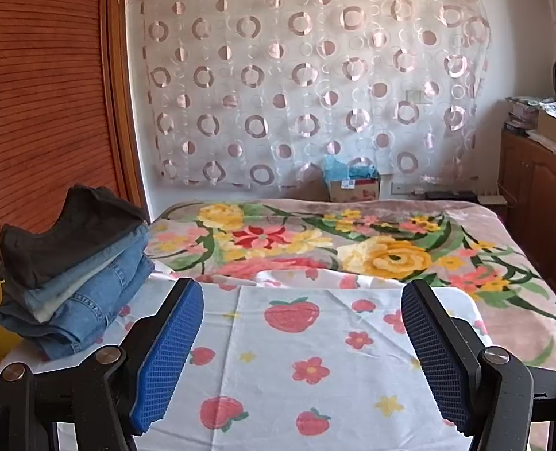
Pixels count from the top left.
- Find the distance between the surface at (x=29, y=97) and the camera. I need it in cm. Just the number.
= 90.3
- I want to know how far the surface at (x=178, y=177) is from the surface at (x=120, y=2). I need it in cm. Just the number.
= 132.4
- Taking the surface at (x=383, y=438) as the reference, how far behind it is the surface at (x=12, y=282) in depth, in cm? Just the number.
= 7.6
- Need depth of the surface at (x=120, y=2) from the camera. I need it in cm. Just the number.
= 186.2
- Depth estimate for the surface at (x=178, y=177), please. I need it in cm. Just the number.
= 248.1
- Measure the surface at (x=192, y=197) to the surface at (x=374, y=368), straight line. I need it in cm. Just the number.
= 226.6
